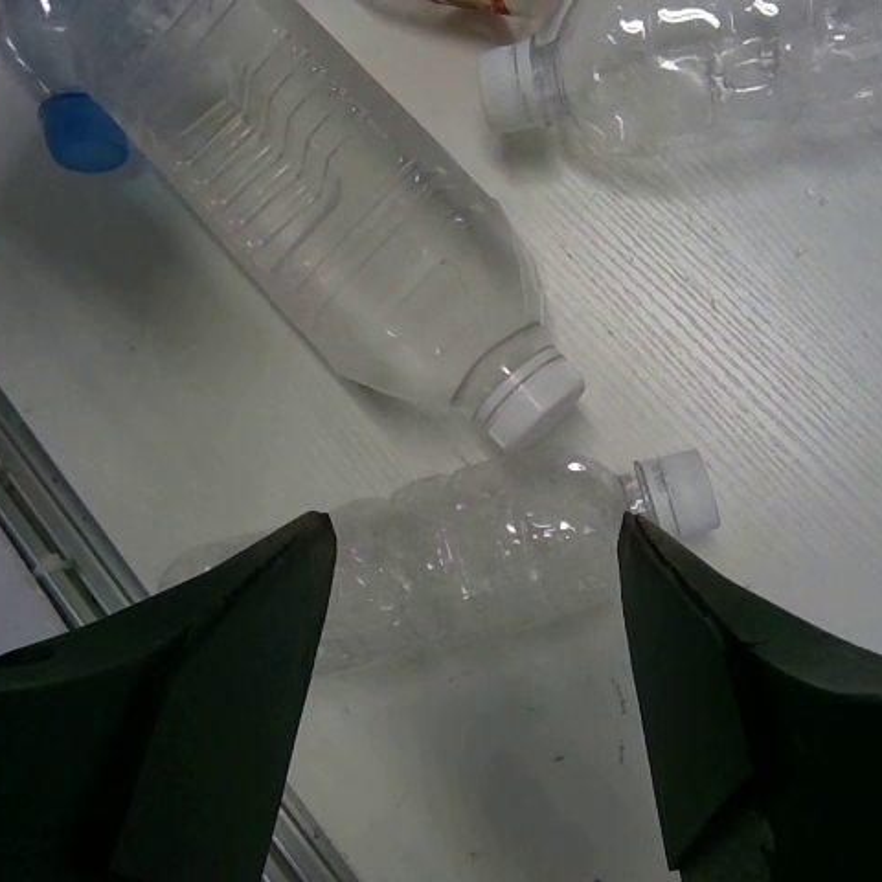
Relative to the white cap located at 539,394, is the gripper positioned on the left or the right in this image? left
Does moving the gripper forward 37 centimetres result in the fingertips stopping short of the blue-capped bottle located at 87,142? no
In this wrist camera shot, should the blue-capped bottle be moved to the right or to the left to line up with the gripper? right
Moving the white cap located at 539,394 toward the blue-capped bottle: up or down, as seen in the picture? up
